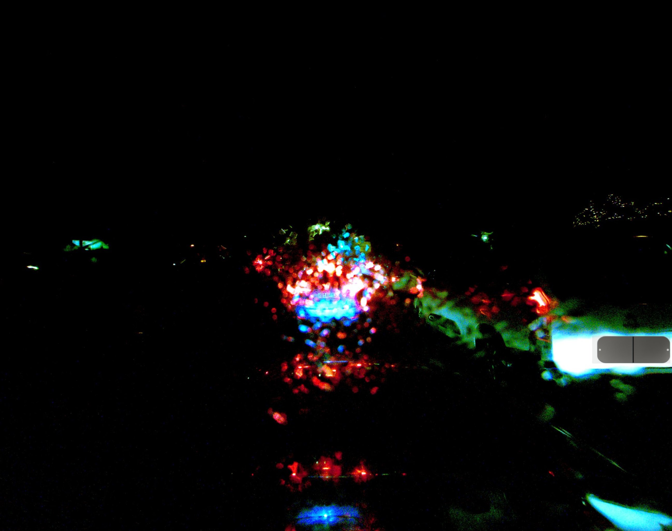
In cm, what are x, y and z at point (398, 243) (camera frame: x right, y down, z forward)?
(1102, -379, 4758)

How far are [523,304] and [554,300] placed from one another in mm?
270

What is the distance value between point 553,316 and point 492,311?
653 mm

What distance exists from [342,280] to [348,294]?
0.34 meters

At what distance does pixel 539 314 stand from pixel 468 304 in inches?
47.1

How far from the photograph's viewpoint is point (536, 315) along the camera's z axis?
2549 millimetres

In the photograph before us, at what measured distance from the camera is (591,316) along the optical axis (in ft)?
8.05

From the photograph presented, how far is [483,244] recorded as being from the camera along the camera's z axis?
140 inches

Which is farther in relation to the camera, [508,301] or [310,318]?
[310,318]

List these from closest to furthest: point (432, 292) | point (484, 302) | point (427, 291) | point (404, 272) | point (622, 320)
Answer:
point (622, 320)
point (484, 302)
point (432, 292)
point (427, 291)
point (404, 272)

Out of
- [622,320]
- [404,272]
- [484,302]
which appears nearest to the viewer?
[622,320]

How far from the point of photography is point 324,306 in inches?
219

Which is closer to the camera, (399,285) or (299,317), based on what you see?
(299,317)

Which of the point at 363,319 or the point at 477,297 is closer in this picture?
the point at 477,297

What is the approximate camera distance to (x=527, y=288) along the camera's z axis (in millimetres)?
2639

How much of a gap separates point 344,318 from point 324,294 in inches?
26.9

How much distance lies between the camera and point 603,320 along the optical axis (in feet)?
8.02

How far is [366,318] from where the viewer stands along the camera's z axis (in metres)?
5.52

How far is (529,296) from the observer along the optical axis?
8.50ft

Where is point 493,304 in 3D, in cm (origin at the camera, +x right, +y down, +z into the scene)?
(188, 50, 310)

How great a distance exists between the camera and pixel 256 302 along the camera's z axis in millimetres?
11071

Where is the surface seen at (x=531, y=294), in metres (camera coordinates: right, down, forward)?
(1.98, 0.31, 2.61)

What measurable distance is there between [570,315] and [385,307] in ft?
21.6
